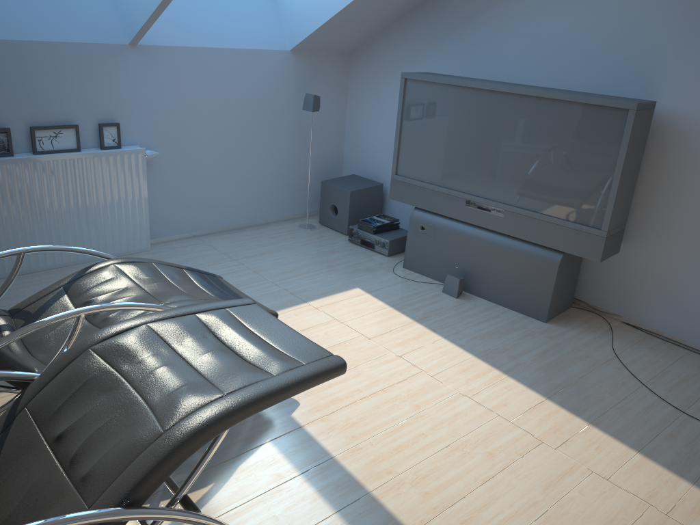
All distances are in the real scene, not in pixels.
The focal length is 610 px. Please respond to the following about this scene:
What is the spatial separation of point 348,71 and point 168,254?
2387mm

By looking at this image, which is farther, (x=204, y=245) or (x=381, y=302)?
(x=204, y=245)

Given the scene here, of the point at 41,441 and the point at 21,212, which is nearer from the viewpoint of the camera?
the point at 41,441

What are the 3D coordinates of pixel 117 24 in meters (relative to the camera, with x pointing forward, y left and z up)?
(4.21, 1.61, 1.65)

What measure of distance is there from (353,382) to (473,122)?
2007 mm

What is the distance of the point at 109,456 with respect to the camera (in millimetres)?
1649

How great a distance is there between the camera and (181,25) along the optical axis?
452 cm

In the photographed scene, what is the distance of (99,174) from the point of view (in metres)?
4.25

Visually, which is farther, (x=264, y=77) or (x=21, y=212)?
(x=264, y=77)

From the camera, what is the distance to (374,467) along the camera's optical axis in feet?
8.43

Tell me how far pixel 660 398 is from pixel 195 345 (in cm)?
251

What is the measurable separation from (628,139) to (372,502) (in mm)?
2449

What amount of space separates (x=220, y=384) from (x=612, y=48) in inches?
130

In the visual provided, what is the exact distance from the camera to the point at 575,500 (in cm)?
247

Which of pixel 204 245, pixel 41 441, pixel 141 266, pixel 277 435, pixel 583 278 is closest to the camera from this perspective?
pixel 41 441

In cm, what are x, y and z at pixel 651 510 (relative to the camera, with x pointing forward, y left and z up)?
(244, -121, -100)

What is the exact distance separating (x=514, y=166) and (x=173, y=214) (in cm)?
267

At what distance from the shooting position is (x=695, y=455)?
280cm

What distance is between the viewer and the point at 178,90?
4.58m

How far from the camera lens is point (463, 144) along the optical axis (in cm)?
419

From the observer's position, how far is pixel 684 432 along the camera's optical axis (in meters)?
2.96

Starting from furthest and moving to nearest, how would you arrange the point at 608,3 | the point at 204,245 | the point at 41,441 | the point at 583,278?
the point at 204,245 → the point at 583,278 → the point at 608,3 → the point at 41,441

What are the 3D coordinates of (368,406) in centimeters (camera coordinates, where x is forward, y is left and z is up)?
(298, -9, -71)
